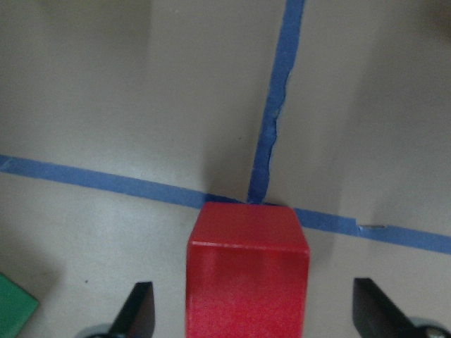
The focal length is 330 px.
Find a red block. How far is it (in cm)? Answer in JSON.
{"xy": [248, 258], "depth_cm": 12.9}
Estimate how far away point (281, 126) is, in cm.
16.6
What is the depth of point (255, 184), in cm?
17.3
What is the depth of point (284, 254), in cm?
12.8
